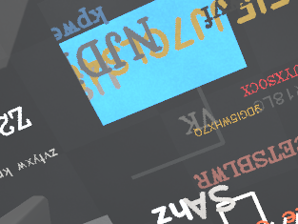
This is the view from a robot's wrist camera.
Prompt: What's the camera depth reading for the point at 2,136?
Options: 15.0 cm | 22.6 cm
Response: 15.0 cm

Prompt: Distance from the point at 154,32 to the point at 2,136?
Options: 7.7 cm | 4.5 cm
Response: 7.7 cm

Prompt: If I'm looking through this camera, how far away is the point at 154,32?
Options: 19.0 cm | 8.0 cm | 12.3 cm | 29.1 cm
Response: 12.3 cm

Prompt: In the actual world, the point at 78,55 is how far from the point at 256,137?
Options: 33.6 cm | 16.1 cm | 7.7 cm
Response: 7.7 cm

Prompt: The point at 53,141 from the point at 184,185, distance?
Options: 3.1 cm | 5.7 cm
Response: 5.7 cm

